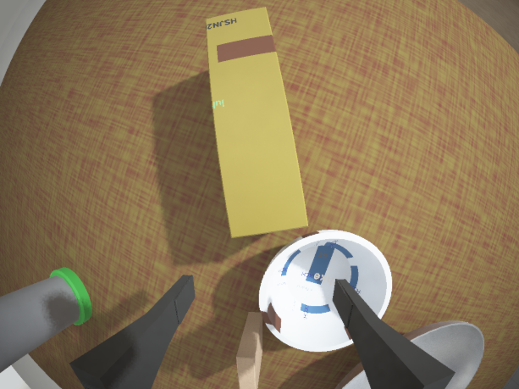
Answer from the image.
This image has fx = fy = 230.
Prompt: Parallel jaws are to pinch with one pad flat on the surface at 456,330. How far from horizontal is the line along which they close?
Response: 45 deg

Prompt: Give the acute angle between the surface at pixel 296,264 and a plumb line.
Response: 89 deg

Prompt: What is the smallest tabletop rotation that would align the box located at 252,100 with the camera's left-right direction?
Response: 81 deg

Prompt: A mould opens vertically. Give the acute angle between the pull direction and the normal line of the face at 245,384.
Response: 0 deg

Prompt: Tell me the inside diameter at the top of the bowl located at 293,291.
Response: 0.100 meters

